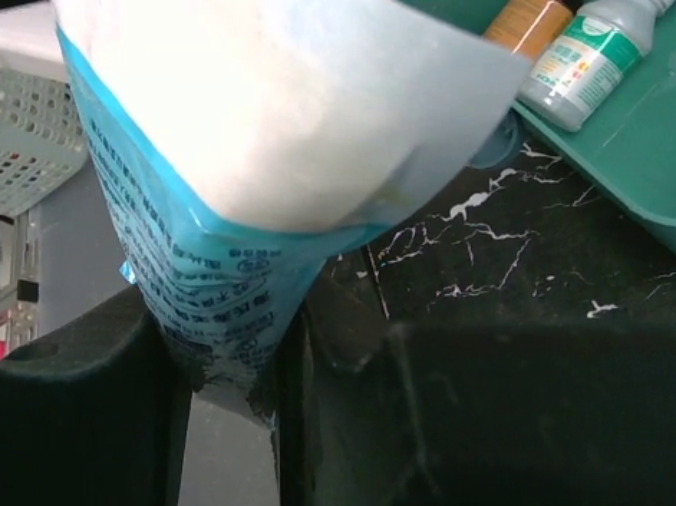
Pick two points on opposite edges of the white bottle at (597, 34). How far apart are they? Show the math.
True size ≈ 4.1 cm
Endpoints: (577, 16), (631, 65)
Size in the image = √((631 − 577)² + (65 − 16)²) = 73 px
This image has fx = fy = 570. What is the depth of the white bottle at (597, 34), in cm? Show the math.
Depth = focal length × true size / size in the image = 570 × 4.1 / 73 = 32.0 cm
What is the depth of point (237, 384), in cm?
10.6
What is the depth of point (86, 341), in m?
0.08
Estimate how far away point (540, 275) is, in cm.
34.1
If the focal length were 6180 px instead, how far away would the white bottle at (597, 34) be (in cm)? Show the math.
Depth = focal length × true size / size in the image = 6180 × 4.1 / 73 = 347.1 cm
